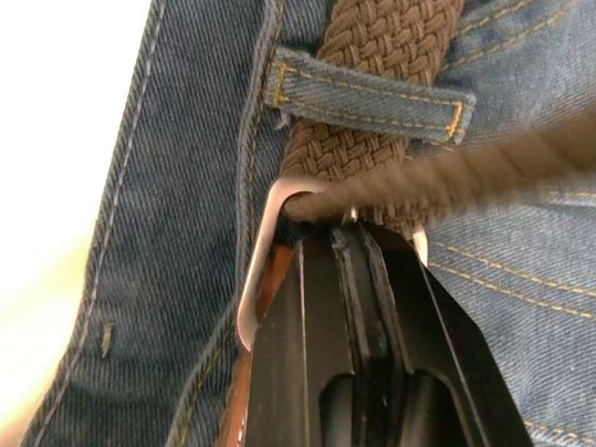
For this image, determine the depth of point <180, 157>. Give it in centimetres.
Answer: Roughly 10.5 centimetres.
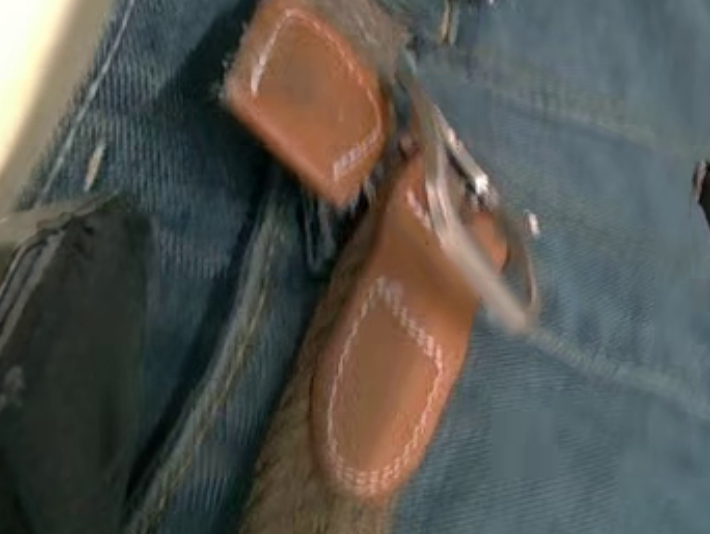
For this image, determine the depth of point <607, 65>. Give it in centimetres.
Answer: Roughly 23.7 centimetres.
